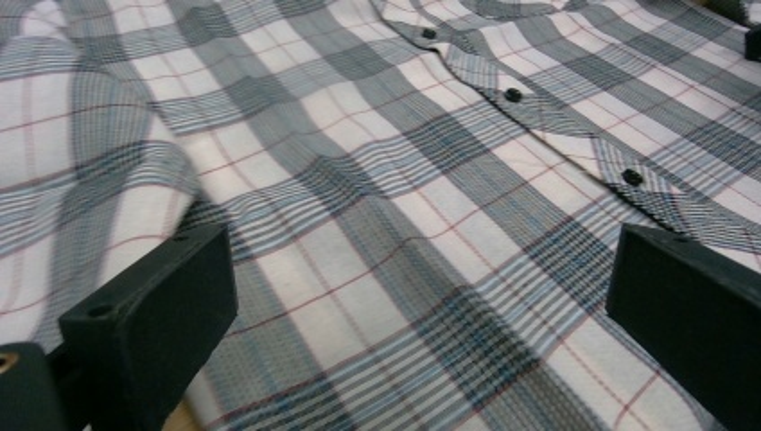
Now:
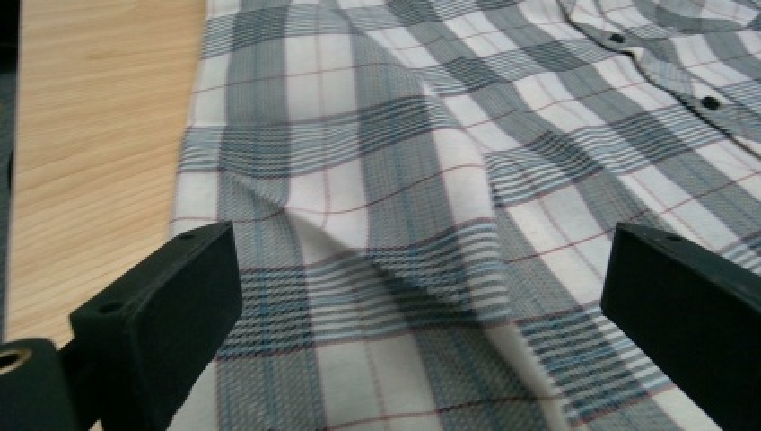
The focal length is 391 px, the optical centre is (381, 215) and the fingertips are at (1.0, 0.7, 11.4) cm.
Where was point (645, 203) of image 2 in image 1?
[417, 227]
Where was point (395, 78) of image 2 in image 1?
[118, 122]
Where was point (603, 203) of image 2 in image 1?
[368, 236]
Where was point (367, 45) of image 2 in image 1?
[91, 84]
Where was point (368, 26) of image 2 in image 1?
[145, 51]
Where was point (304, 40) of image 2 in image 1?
[10, 86]
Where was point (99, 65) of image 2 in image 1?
out of view
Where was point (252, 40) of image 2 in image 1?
out of view
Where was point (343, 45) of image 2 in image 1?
[59, 87]
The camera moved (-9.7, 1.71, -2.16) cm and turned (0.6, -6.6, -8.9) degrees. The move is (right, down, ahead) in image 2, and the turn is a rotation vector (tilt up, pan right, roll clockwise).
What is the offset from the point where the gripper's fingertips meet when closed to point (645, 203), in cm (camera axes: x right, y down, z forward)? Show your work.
Same point in image 1: (417, 227)
Lens distortion: small
With the camera's turn undone = (417, 227) rotated by (-0.6, 6.6, 8.9) degrees = (460, 240)
Shift in x = 460 - 645 = -185 px
Pixels from centre = 460 - 381 = 79 px
Depth = (focal length * move right - pixels from centre * move ahead) / shift = (391 * (-9.7) - 79 * (-2.16)) / (-185) = (-3792.7 - (-170.64)) / (-185) = -3622.06 / (-185) = 19.6 cm
Right of the camera: about 13.4 cm
Down from the camera: about -0.6 cm
From the fingertips = (right, down, depth) - fingertips = (13.4, -0.6, 19.6) - (1.0, 0.7, 11.4) = (12.4, -1.3, 8.2) cm
Between the fingers? no
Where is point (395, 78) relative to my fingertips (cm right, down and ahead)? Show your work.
Same point in image 1: (118, 122)
Lens distortion: small
With the camera's turn undone = (118, 122) rotated by (-0.6, 6.6, 8.9) degrees = (195, 99)
Shift in x = 195 - 395 = -200 px
Pixels from centre = 195 - 381 = -186 px
Depth = (focal length * move right - pixels from centre * move ahead) / shift = (391 * (-9.7) - (-186) * (-2.16)) / (-200) = (-3792.7 - 401.76) / (-200) = -4194.46 / (-200) = 21.0 cm
Right of the camera = (x - centre x) * depth / focal length = (395 - 381) * 21.0 / 391 = 0.8 cm
Down from the camera = (y - centre y) * depth / focal length = (78 - 215) * 21.0 / 391 = -7.4 cm
From the fingertips = (right, down, depth) - fingertips = (0.8, -7.4, 21.0) - (1.0, 0.7, 11.4) = (-0.2, -8.1, 9.6) cm
Between the fingers? no
